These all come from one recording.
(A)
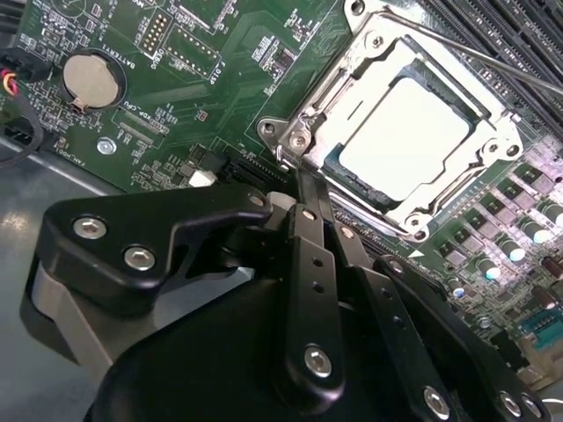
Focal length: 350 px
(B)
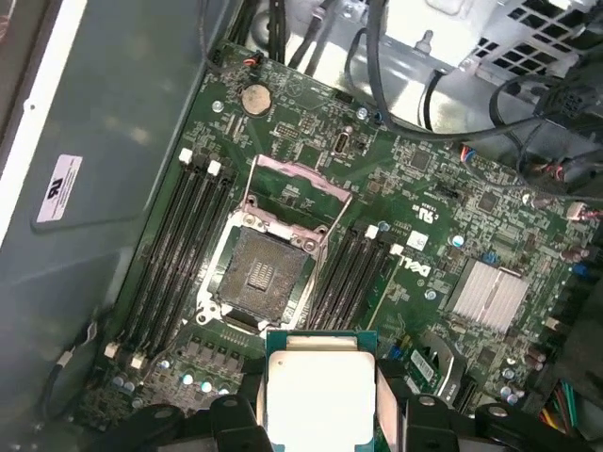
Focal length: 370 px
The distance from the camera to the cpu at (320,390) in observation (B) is 0.14 metres.
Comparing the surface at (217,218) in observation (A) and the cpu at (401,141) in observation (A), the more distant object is the cpu at (401,141) in observation (A).
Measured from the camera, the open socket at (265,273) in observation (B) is 0.27 metres away.
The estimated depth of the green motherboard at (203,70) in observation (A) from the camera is 0.14 metres.
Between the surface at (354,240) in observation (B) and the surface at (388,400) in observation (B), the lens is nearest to the surface at (388,400) in observation (B).
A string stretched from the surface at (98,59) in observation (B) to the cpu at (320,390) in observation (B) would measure 0.16 metres.
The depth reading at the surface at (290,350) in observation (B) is 0.14 metres.
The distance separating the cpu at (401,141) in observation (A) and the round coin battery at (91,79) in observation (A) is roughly 0.13 metres.
